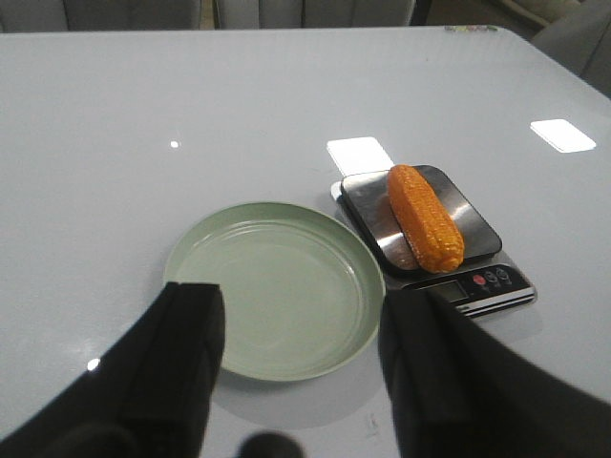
| further back: the spot at <327, 110> or the spot at <93, 377> | the spot at <327, 110> |
| the spot at <166, 274> depth | 402mm |
| the spot at <521, 401> distance to camera | 71mm |
